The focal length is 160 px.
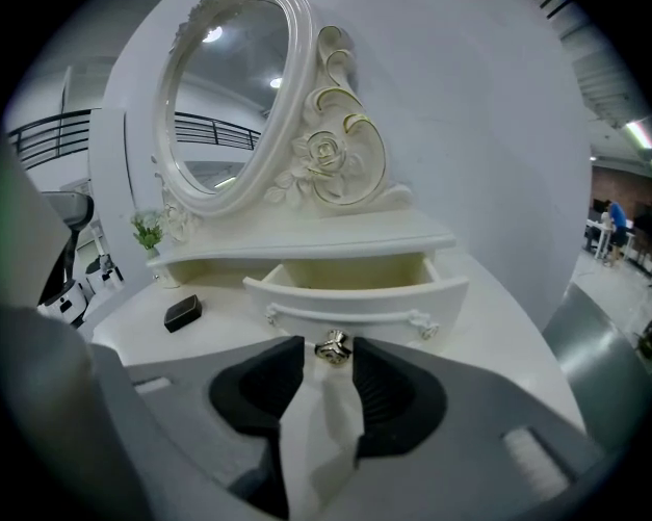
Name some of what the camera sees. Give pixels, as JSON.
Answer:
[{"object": "small drawer", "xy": [353, 297]}]

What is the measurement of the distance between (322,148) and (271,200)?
0.133m

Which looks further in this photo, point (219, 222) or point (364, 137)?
point (219, 222)

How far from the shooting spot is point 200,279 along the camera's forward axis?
370 millimetres

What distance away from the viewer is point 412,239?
119 millimetres

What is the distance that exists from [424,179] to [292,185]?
0.223 metres

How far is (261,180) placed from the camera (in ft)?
0.841

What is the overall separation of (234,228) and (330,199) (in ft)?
0.785

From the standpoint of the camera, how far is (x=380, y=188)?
0.218 m

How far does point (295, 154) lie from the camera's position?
0.231 meters

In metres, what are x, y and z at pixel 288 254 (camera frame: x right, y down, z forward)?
(-0.036, -0.006, 0.150)

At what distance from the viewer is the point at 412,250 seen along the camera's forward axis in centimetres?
11.8

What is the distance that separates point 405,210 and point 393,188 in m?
0.038

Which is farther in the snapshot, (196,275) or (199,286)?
(196,275)

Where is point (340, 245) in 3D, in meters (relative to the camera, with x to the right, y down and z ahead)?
(0.012, -0.012, 0.132)

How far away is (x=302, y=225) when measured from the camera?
0.860 ft

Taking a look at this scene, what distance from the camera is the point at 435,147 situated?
187 mm

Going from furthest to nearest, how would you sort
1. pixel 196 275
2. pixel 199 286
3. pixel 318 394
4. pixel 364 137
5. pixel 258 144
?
pixel 196 275 → pixel 199 286 → pixel 258 144 → pixel 364 137 → pixel 318 394
